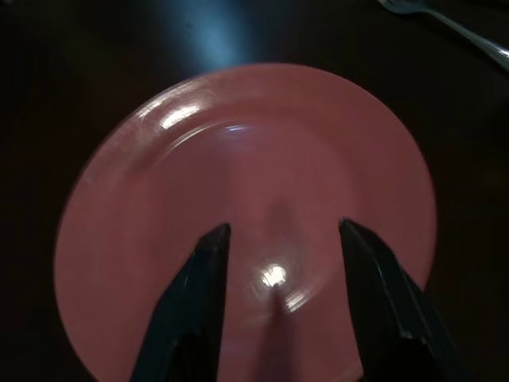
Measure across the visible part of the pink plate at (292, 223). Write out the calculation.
Real span ≈ 21.9 cm
Edges: (61, 223), (435, 223)
Span in the image = 435 - 61 = 374 px
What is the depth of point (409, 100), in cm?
22.5
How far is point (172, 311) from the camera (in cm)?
6.9
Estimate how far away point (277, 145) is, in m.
0.220
